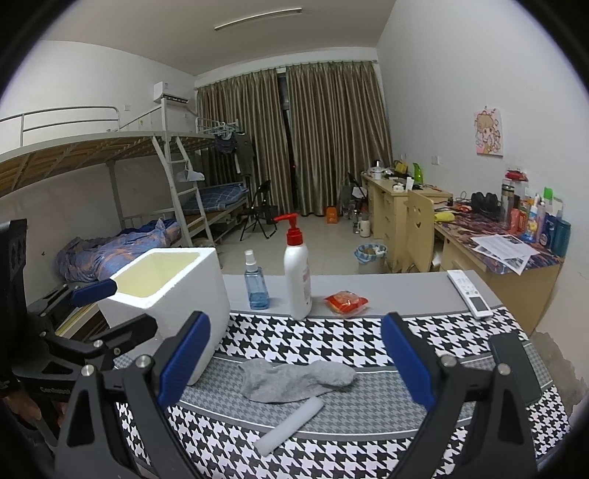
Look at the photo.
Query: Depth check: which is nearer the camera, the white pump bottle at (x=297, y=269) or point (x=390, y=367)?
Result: Point (x=390, y=367)
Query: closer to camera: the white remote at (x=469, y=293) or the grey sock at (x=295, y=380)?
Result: The grey sock
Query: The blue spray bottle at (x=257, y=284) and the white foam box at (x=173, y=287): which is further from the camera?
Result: The blue spray bottle
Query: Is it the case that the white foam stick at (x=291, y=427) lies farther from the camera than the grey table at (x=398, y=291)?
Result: No
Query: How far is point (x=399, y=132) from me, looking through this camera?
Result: 269.6 cm
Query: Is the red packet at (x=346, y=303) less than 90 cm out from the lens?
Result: Yes
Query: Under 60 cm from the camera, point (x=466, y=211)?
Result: No
